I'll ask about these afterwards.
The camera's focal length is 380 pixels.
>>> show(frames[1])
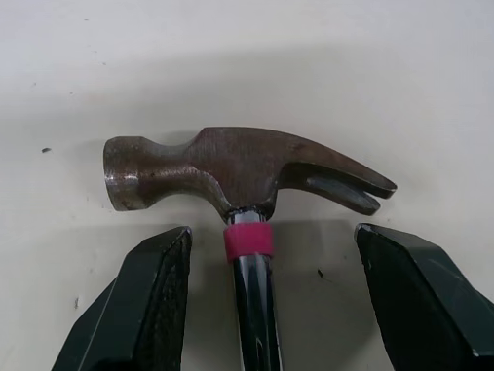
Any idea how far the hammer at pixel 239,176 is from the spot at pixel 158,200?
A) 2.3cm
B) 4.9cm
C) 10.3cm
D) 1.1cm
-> A
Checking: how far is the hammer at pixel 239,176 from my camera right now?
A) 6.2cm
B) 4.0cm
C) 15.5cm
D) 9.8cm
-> D
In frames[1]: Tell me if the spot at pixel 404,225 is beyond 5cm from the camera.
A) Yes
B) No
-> A
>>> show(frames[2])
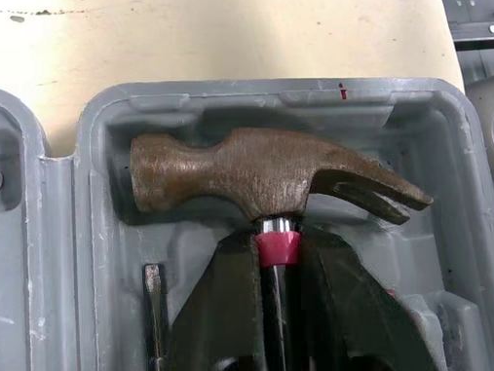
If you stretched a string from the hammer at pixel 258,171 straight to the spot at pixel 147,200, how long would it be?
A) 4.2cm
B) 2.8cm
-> B
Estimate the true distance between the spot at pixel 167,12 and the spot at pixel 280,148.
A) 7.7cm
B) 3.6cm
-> A
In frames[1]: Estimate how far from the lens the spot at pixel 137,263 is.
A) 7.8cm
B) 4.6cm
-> A
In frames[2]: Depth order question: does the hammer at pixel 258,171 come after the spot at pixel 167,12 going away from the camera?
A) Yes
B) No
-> B
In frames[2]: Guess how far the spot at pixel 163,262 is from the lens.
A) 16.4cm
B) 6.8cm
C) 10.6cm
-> C
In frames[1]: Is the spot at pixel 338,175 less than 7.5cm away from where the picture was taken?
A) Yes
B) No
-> B
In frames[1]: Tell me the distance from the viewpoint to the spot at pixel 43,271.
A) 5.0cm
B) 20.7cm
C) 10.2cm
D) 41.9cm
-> C
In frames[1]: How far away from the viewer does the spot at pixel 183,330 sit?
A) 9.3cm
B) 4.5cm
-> A
